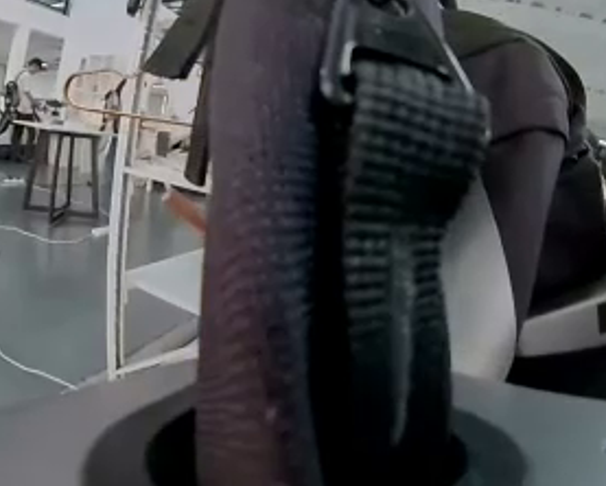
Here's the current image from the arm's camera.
Question: Determine whether the surface at <145, 346> is located at a distance greater than 200cm from the camera.
A) Yes B) No
Answer: B

Question: Is the surface at <117, 292> nearer the camera than the surface at <33, 268>, or is it the reverse?
A) the surface at <33, 268> B) the surface at <117, 292>
Answer: B

Question: What distance is the surface at <517, 16> from the camera at?
A) 168cm B) 372cm C) 552cm D) 250cm
Answer: D

Question: Does the surface at <9, 220> lie farther from the camera than the surface at <64, 338>?
A) No B) Yes
Answer: B

Question: Checking: how far is the surface at <66, 296> from my camera right now?
A) 483cm B) 144cm C) 264cm D) 886cm
Answer: B

